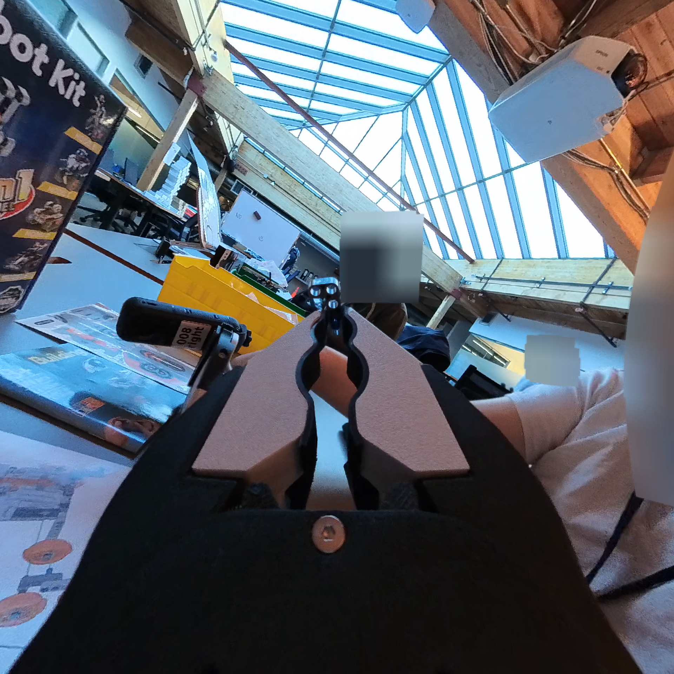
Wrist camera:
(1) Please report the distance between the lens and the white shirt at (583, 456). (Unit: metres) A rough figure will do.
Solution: 0.35 m.
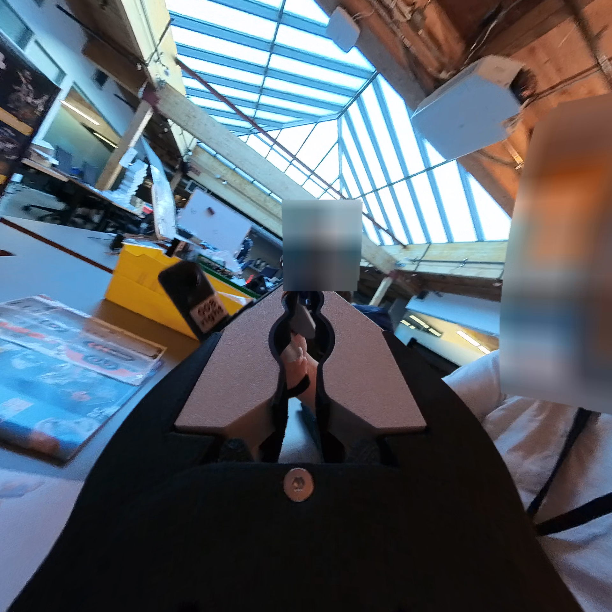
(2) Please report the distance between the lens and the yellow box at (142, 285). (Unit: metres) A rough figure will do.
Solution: 0.45 m.
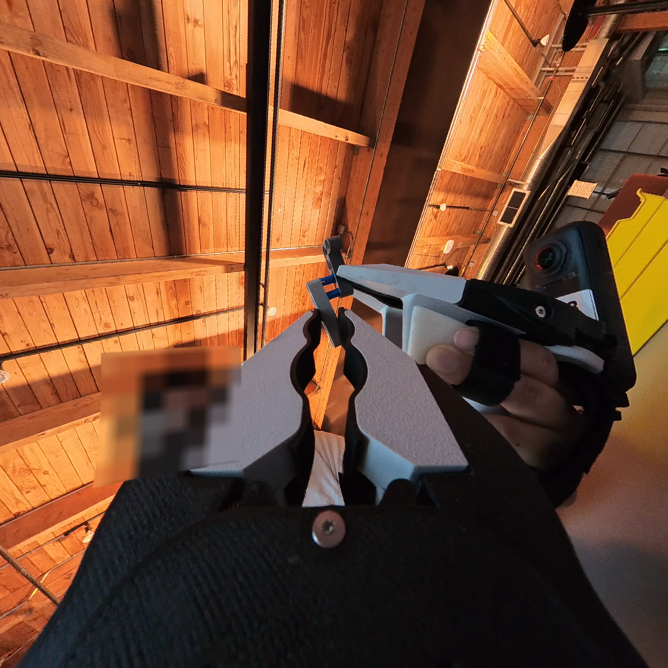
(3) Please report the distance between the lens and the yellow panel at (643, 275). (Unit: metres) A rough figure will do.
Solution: 0.34 m.
